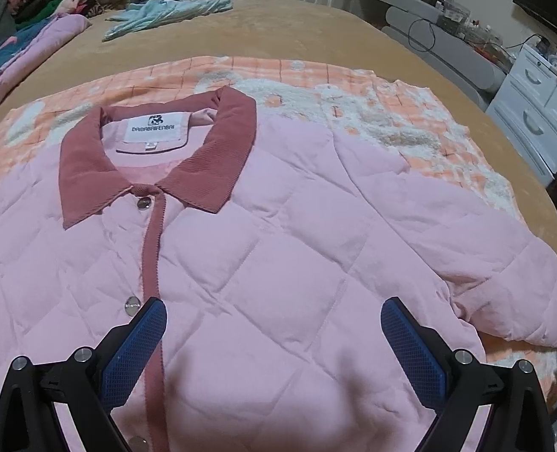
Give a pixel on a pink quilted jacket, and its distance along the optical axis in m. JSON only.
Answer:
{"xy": [272, 256], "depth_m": 0.194}

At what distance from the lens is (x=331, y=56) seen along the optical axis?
0.503m

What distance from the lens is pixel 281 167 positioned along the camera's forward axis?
0.243m

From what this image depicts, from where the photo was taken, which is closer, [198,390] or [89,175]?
[198,390]

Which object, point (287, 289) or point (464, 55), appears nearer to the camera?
point (287, 289)

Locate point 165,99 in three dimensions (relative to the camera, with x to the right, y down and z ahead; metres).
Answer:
(-0.168, -0.190, 0.335)

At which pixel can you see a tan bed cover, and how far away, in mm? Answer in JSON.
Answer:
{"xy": [293, 30], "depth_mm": 614}

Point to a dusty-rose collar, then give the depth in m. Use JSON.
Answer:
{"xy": [225, 157], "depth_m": 0.235}

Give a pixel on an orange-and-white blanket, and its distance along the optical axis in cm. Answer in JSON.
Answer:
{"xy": [399, 120], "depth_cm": 35.3}

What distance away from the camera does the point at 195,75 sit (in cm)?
36.4

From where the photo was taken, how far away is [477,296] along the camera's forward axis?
0.549 feet

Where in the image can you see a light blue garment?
[170,11]

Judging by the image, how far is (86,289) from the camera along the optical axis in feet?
0.517

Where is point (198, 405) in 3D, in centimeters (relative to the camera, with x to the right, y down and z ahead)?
(-4.8, 11.0, 12.7)

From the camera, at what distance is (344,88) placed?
0.381 m

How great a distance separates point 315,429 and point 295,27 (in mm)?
898

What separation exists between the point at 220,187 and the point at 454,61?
162.6cm

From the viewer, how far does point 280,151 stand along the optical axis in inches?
10.08

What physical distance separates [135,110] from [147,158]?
94mm

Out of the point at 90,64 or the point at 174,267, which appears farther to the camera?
the point at 90,64

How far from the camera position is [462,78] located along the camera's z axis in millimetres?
1023

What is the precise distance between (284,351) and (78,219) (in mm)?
207
